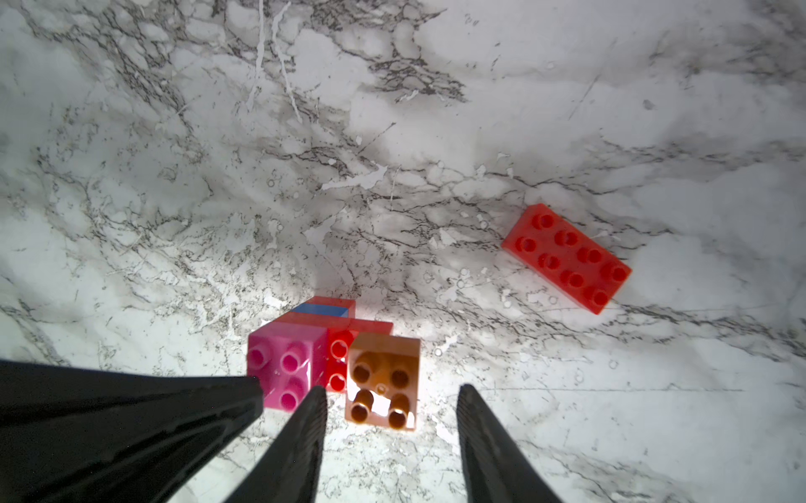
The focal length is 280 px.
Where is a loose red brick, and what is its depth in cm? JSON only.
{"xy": [567, 257], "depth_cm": 16.6}
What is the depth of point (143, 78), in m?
0.217
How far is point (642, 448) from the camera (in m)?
0.184
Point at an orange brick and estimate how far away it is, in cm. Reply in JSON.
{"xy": [383, 382], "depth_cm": 12.2}
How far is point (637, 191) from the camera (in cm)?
18.0
